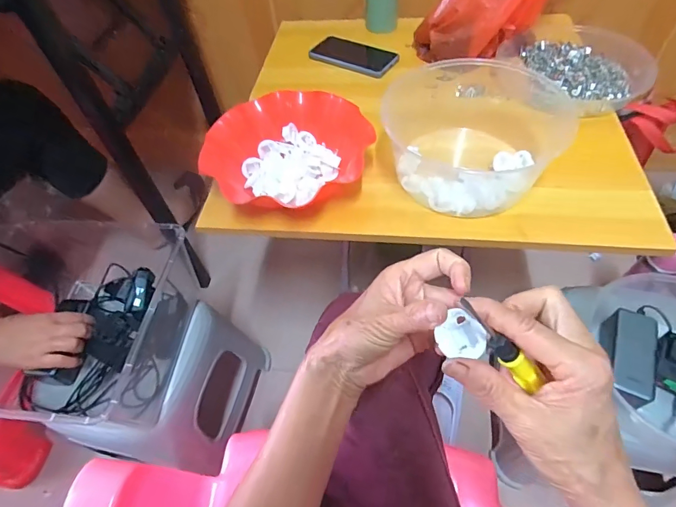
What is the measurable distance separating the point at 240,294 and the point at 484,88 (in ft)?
2.434

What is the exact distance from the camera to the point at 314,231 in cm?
51.1

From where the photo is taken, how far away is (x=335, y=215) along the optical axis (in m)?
0.537

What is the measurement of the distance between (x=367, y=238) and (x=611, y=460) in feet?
1.156

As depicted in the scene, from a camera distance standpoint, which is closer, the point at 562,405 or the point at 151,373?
the point at 562,405

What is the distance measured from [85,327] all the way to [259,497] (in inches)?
19.07

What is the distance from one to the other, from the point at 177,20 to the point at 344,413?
0.943 metres

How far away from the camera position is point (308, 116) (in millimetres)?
595

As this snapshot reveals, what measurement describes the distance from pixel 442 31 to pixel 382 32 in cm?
17.5

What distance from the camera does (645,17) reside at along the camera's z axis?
0.872m

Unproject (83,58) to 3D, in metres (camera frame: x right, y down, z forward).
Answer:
(-0.463, -0.355, 0.727)

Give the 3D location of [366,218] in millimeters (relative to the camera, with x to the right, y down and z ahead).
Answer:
(38, -47, 536)

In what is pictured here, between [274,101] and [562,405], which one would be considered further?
[274,101]

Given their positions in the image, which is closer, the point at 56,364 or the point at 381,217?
the point at 381,217

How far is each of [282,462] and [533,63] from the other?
741 mm

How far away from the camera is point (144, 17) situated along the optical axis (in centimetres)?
82.0

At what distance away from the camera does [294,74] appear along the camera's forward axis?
0.743 metres

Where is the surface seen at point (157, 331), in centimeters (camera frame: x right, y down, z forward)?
(-28.4, 12.3, 62.6)

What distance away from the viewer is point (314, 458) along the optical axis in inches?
11.59

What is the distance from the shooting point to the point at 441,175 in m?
0.542

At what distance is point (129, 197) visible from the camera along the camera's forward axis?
42.09 inches

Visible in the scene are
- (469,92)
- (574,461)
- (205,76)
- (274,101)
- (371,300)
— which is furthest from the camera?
(205,76)

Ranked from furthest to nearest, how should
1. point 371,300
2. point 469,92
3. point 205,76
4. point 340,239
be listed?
1. point 205,76
2. point 469,92
3. point 340,239
4. point 371,300
